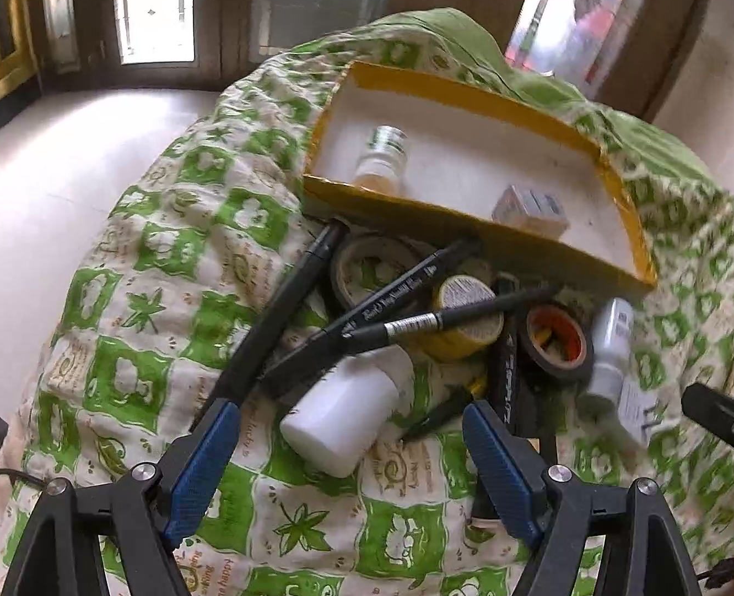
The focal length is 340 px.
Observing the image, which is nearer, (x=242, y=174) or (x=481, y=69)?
(x=242, y=174)

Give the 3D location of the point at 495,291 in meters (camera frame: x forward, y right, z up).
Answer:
(0.194, 0.078, 0.004)

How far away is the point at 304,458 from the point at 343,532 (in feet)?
0.121

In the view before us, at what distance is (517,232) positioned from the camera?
0.189 metres

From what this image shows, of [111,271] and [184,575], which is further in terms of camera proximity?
[111,271]

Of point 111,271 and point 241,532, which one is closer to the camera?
point 241,532

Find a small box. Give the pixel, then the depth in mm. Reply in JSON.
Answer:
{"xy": [530, 205], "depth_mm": 213}

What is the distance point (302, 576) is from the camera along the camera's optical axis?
10.5cm

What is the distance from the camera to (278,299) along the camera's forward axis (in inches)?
6.12

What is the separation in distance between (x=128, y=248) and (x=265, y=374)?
0.114 meters

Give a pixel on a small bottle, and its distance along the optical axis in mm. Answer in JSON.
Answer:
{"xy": [382, 158], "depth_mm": 209}

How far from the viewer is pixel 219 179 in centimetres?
19.4

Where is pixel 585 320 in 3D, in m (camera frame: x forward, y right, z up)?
(0.211, 0.161, -0.015)

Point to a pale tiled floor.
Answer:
[26, 195]

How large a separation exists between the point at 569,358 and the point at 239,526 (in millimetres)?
208

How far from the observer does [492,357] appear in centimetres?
17.6

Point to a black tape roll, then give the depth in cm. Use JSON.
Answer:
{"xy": [557, 341], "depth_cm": 20.2}

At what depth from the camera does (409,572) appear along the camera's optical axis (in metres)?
0.111

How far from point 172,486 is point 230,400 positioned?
0.069m

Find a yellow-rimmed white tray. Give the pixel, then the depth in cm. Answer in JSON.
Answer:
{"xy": [472, 228], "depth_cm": 19.3}

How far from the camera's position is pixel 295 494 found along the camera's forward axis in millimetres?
122

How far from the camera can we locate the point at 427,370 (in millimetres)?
179

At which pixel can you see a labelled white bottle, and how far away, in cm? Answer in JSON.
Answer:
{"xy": [610, 348], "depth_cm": 17.6}
